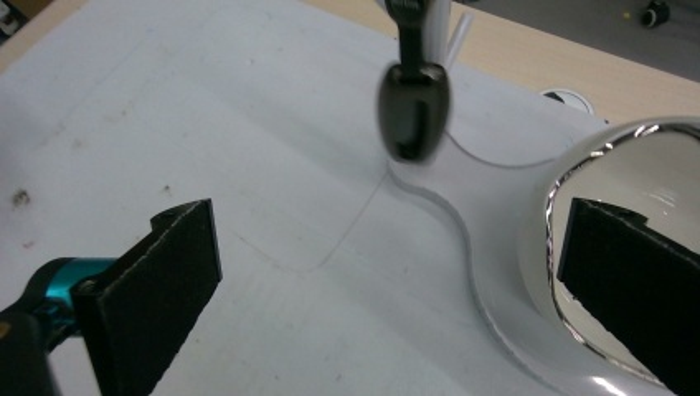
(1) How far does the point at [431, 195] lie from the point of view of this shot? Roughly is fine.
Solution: Roughly 279 mm
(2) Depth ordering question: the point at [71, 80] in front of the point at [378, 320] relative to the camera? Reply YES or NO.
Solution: NO
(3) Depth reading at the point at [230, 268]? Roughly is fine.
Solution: Roughly 287 mm
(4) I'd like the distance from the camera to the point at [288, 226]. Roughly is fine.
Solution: Roughly 294 mm
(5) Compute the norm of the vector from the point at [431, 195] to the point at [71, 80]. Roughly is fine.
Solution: Roughly 422 mm
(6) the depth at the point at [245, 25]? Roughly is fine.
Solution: Roughly 394 mm
